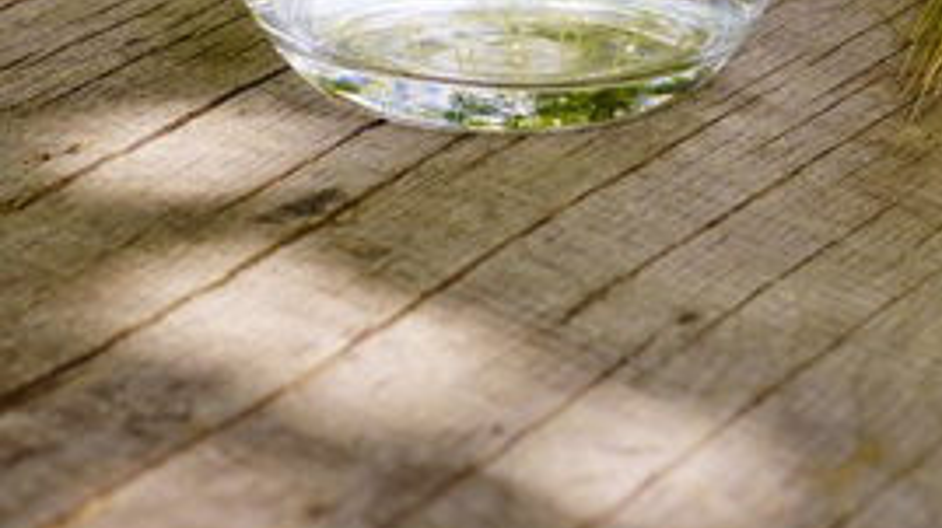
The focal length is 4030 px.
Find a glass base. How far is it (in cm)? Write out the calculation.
Position in the image: (502, 50)
Edges: (274, 43), (730, 54)
Size in the image = sqrt((730 - 274)^2 + (54 - 43)^2) = 456 px
Physical size ≈ 6.6 cm
Depth = focal length * physical size / size in the image = 4030 * 6.6 / 456 = 58.3 cm
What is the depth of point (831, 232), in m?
0.560
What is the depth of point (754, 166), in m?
0.576
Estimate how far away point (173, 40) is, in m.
0.610
